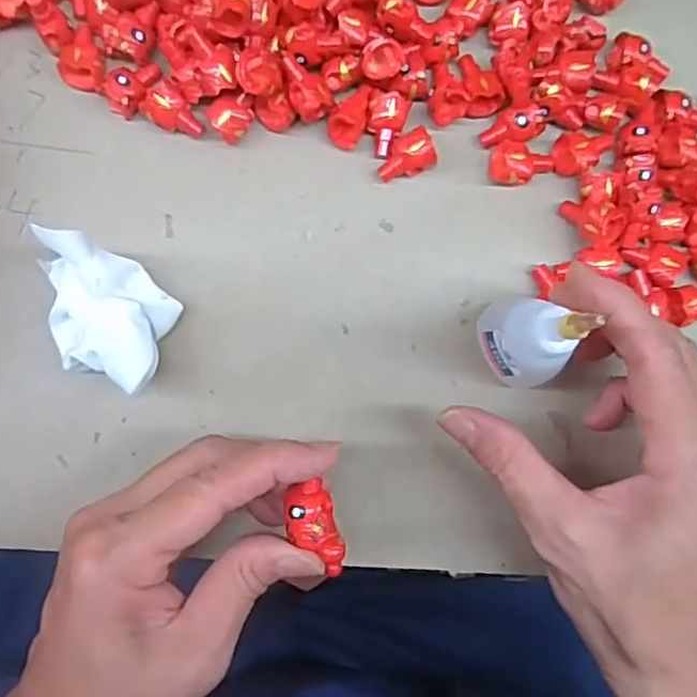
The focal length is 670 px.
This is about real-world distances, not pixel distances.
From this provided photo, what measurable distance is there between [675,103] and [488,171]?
8.1cm

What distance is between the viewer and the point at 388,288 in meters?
0.282

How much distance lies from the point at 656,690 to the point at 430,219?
192mm

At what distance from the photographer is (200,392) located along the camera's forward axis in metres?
0.274

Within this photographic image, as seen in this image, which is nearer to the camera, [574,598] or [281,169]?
[574,598]

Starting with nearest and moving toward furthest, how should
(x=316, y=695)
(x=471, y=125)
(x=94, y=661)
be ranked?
(x=94, y=661) → (x=471, y=125) → (x=316, y=695)

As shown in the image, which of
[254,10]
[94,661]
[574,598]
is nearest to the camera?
[94,661]

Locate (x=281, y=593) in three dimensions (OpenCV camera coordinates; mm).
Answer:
(-45, 164, 446)

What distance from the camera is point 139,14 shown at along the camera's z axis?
27.2cm

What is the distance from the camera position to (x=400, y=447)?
10.91 inches

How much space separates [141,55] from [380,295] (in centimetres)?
13.9

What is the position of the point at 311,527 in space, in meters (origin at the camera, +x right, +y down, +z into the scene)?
(-0.012, 0.059, 0.220)

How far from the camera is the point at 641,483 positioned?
217 millimetres

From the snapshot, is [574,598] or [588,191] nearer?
[574,598]

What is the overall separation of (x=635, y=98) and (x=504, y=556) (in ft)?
0.648

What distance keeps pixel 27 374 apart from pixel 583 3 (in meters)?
0.281

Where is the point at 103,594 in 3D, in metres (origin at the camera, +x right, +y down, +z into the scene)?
(-0.072, 0.072, 0.195)

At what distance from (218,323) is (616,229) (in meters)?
0.167

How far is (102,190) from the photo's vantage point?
0.279m

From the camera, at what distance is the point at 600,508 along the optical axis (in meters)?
0.223

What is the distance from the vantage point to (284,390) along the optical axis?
0.908 feet

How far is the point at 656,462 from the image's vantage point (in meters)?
0.213

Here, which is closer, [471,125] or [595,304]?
[595,304]
